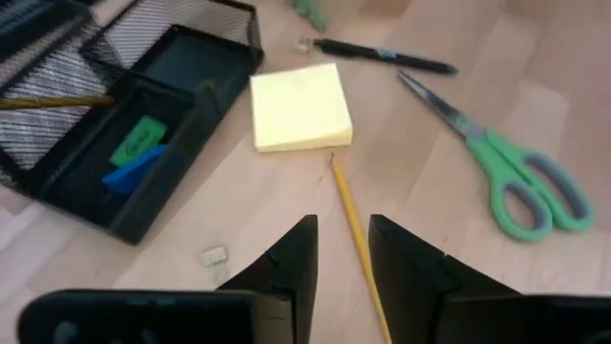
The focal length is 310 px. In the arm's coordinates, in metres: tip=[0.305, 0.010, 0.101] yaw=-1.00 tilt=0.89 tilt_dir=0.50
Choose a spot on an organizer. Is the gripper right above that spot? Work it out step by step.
Organizer: pixel (60, 141)
Spot straight below the gripper: (309, 289)
Gap right in the image: about -0.191 m
Gap up in the image: about 0.101 m
Image right, in the arm's axes = (cos(yaw), sin(yaw)) = (cos(-1.00), sin(-1.00)) = (0.540, -0.841)
Image up, in the arm's axes = (-sin(yaw), cos(yaw)) = (0.841, 0.540)
Move = gap right * image right + gap up * image up = -0.191 * (0.540, -0.841) + 0.101 * (0.841, 0.540) = (-0.018, 0.215) m
Target = tip + move = (0.305, 0.010) + (-0.018, 0.215) = (0.287, 0.225) m
Distance to move = sqrt((-0.018)^2 + 0.215^2) = 0.216 m
Lined up (within 0.02 m)? 0.216 >= 0.02, so no
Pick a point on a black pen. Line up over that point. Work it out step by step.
Black pen: pixel (336, 48)
Spot straight below the gripper: (309, 289)
Gap right in the image: about 0.025 m
Gap up in the image: about 0.226 m
Image right, in the arm's axes = (cos(yaw), sin(yaw)) = (cos(-1.00), sin(-1.00)) = (0.540, -0.841)
Image up, in the arm's axes = (-sin(yaw), cos(yaw)) = (0.841, 0.540)
Move = gap right * image right + gap up * image up = 0.025 * (0.540, -0.841) + 0.226 * (0.841, 0.540) = (0.204, 0.101) m
Target = tip + move = (0.305, 0.010) + (0.204, 0.101) = (0.509, 0.111) m
Distance to move = sqrt(0.204^2 + 0.101^2) = 0.228 m
Already lined up (within 0.02 m)? 0.228 >= 0.02, so no
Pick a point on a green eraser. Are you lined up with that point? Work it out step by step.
Green eraser: pixel (143, 139)
Spot straight below the gripper: (309, 289)
Gap right in the image: about -0.130 m
Gap up in the image: about 0.106 m
Image right, in the arm's axes = (cos(yaw), sin(yaw)) = (cos(-1.00), sin(-1.00)) = (0.540, -0.841)
Image up, in the arm's axes = (-sin(yaw), cos(yaw)) = (0.841, 0.540)
Move = gap right * image right + gap up * image up = -0.130 * (0.540, -0.841) + 0.106 * (0.841, 0.540) = (0.019, 0.167) m
Target = tip + move = (0.305, 0.010) + (0.019, 0.167) = (0.324, 0.177) m
Distance to move = sqrt(0.019^2 + 0.167^2) = 0.168 m
Lined up (within 0.02 m)? 0.168 >= 0.02, so no
